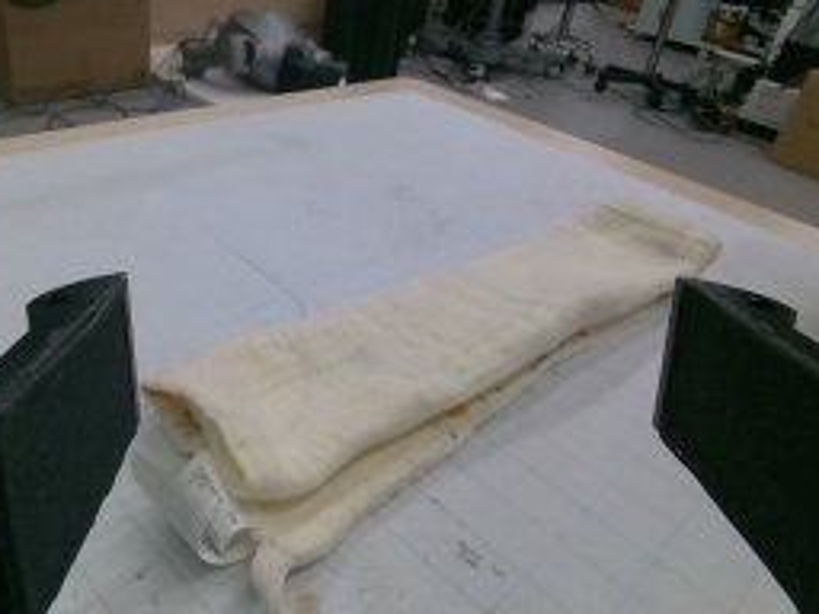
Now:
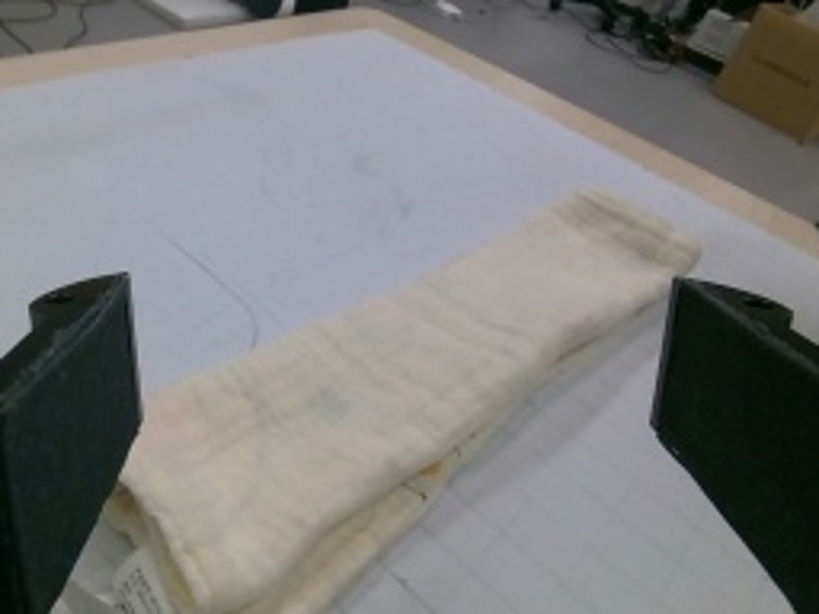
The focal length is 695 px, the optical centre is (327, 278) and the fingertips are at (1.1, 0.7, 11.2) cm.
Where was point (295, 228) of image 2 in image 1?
[339, 240]
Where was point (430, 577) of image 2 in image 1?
[460, 499]
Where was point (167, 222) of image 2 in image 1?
[225, 235]
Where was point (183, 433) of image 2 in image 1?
[239, 373]
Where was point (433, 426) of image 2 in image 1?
[459, 373]
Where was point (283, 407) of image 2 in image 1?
[325, 360]
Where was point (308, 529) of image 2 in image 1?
[346, 442]
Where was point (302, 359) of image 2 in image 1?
[342, 324]
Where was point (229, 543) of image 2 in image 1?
[277, 451]
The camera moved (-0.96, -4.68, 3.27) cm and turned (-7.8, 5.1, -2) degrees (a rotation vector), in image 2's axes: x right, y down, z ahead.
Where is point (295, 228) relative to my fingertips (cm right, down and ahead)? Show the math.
Match in image 1: (339, 240)
Lens distortion: small
With the camera's turn undone = (339, 240) rotated by (7.8, -5.1, 2) degrees = (280, 143)
Disparity in y = 143 - 228 = -85 px
Pixels from centre = 143 - 278 = -135 px
Depth = (focal length * move down - pixels from centre * move ahead) / disparity = (695 * (-4.68) - (-135) * 3.27) / (-85) = (-3252.6 - (-441.45)) / (-85) = -2811.15 / (-85) = 33.1 cm
Right of the camera = (x - centre x) * depth / focal length = (295 - 327) * 33.1 / 695 = -1.5 cm
Down from the camera = (y - centre y) * depth / focal length = (228 - 278) * 33.1 / 695 = -2.4 cm
Offset = (right, down, depth) - fingertips = (-1.5, -2.4, 33.1) - (1.1, 0.7, 11.2) = (-2.6, -3.1, 21.9) cm
Would closing now pinch that exact spot? no
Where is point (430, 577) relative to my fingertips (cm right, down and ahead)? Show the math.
Match in image 1: (460, 499)
Lens distortion: small
With the camera's turn undone = (460, 499) rotated by (7.8, -5.1, 2) degrees = (388, 400)
Disparity in y = 400 - 577 = -177 px
Pixels from centre = 400 - 278 = 122 px
Depth = (focal length * move down - pixels from centre * move ahead) / disparity = (695 * (-4.68) - 122 * 3.27) / (-177) = (-3252.6 - 398.94) / (-177) = -3651.54 / (-177) = 20.6 cm
Right of the camera = (x - centre x) * depth / focal length = (430 - 327) * 20.6 / 695 = 3.1 cm
Down from the camera = (y - centre y) * depth / focal length = (577 - 278) * 20.6 / 695 = 8.9 cm
Offset = (right, down, depth) - fingertips = (3.1, 8.9, 20.6) - (1.1, 0.7, 11.2) = (2.0, 8.2, 9.4) cm
Would closing now pinch that exact spot? no
